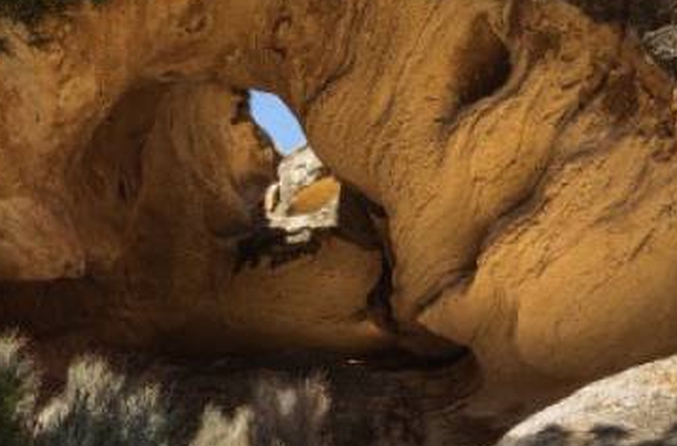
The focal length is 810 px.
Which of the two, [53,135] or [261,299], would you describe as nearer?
[53,135]

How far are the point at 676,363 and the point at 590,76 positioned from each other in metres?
5.14

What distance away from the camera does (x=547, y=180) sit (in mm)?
9899

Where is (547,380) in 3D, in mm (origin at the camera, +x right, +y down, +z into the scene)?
(2711, 2026, 10952)

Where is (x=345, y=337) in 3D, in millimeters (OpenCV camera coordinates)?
(100, 2070, 15214)

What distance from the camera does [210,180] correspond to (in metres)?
16.0

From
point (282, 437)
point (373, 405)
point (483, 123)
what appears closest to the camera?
point (282, 437)

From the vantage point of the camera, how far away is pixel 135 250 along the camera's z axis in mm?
15519

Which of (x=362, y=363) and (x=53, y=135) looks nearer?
(x=53, y=135)

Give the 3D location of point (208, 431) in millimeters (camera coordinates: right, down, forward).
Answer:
(-1336, 2110, 8475)

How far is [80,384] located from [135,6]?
6.47m

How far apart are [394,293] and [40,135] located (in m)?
6.30

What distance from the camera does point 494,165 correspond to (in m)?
10.6

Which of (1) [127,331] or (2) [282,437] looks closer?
(2) [282,437]

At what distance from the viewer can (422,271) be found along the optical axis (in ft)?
39.3

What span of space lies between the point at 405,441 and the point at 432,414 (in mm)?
571

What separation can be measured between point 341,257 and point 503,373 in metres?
4.51

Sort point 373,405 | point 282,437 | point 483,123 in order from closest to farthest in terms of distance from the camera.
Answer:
1. point 282,437
2. point 483,123
3. point 373,405

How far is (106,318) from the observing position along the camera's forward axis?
50.1 ft

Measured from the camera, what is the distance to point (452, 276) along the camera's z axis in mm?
11498

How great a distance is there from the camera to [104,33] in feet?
38.5

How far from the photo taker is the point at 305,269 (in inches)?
601

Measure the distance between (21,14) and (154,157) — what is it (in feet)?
32.7
